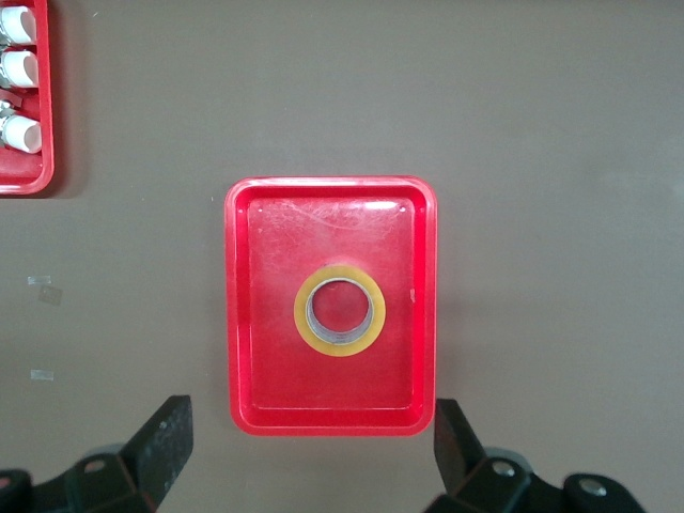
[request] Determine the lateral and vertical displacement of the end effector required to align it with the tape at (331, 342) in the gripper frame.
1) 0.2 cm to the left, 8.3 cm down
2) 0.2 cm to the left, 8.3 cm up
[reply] 1)
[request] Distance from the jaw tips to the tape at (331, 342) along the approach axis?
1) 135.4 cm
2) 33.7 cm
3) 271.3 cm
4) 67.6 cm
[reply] 2)
